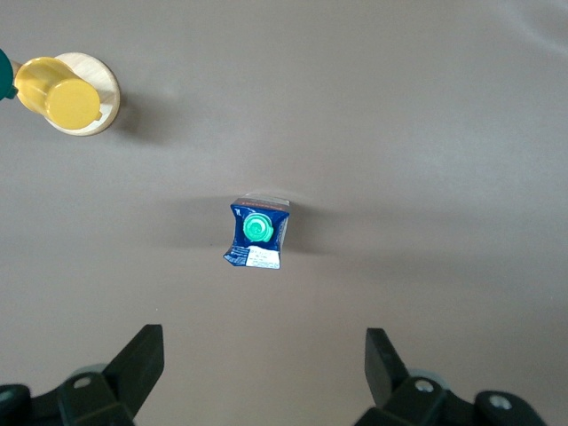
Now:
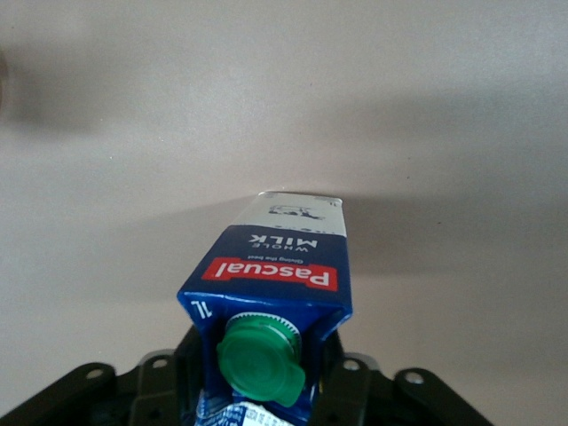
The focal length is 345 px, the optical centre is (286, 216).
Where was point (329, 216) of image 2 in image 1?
[280, 202]
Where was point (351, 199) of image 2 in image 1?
[292, 205]
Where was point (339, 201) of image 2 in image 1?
[288, 201]
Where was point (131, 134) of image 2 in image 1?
[184, 149]
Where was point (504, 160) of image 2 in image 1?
[368, 199]
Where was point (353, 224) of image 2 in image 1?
[291, 219]
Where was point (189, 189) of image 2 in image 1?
[207, 184]
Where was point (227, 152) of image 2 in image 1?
[233, 169]
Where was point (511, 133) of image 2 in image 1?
[372, 187]
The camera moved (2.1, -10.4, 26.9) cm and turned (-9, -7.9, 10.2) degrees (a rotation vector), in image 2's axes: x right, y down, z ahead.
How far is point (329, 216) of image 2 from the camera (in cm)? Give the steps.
In image 1: (280, 202)
Lens distortion: small
With the camera's turn undone = (280, 202) rotated by (9, 7.9, -10.2) degrees = (321, 144)
Shift in y = 144 − 216 = -72 px
Pixels from centre = 144 − 216 = -72 px
Depth = (focal length × move down − pixels from centre × move ahead) ÷ shift = (345 × (-10.4) − (-72) × 26.9) ÷ (-72) = (-3588 − (-1936.8)) ÷ (-72) = -1651.2 ÷ (-72) = 22.9 cm
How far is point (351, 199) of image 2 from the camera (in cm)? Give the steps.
In image 1: (292, 205)
Lens distortion: small
With the camera's turn undone = (292, 205) rotated by (9, 7.9, -10.2) degrees = (333, 145)
Shift in y = 145 − 199 = -54 px
Pixels from centre = 145 − 216 = -71 px
Depth = (focal length × move down − pixels from centre × move ahead) ÷ shift = (345 × (-10.4) − (-71) × 26.9) ÷ (-54) = (-3588 − (-1909.9)) ÷ (-54) = -1678.1 ÷ (-54) = 31.1 cm
